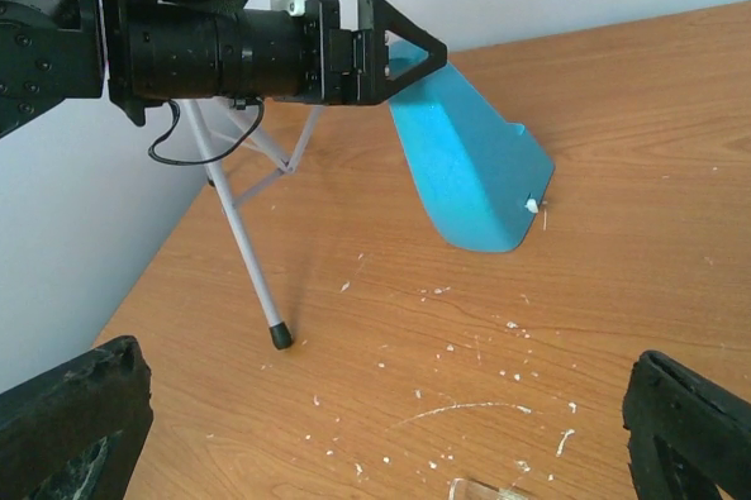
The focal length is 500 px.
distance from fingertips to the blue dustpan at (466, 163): 0.318 metres
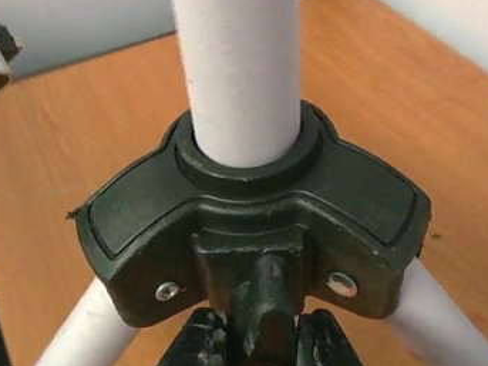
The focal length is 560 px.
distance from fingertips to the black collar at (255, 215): 0.021 metres
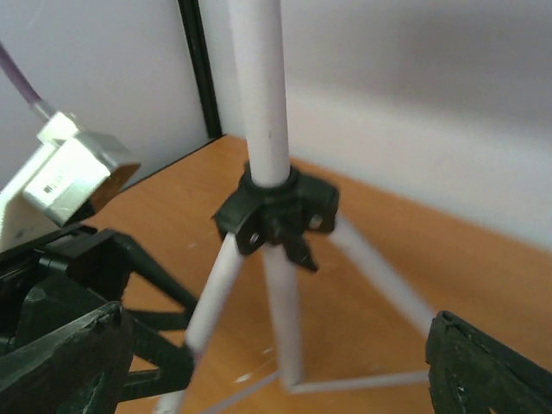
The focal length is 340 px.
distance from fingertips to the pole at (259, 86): 0.090 metres
